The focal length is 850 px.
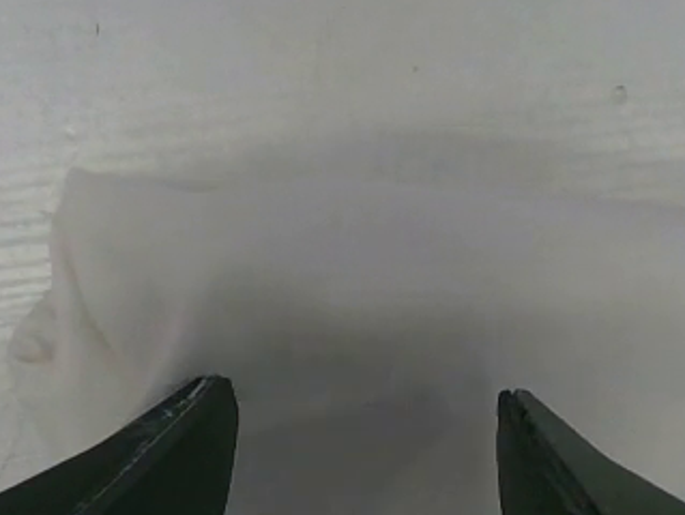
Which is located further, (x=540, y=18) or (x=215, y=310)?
(x=540, y=18)

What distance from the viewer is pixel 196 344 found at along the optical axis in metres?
0.192

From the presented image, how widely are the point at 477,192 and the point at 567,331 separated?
4.1 centimetres

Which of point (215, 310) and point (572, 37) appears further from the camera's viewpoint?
point (572, 37)

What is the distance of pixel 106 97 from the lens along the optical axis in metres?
0.195

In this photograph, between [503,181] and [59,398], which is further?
[503,181]

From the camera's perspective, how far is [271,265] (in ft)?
0.639

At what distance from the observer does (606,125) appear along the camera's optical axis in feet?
0.711

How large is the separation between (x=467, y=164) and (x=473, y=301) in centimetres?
3.5

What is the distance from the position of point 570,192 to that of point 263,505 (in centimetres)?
10.9

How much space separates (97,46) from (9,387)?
0.259ft

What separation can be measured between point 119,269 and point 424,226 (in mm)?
71

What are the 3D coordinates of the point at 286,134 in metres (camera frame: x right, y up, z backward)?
(-0.013, 0.029, -0.202)

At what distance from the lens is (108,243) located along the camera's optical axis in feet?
0.624

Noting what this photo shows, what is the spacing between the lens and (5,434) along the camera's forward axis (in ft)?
0.626

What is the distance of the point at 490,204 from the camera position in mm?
207

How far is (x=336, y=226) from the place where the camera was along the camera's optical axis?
0.199 meters

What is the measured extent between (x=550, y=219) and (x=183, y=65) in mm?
95

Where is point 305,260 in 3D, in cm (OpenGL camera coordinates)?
(-0.8, -0.1, -19.6)

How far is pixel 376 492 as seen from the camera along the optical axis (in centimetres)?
20.0

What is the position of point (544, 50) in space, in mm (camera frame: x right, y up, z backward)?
(51, 52, -214)
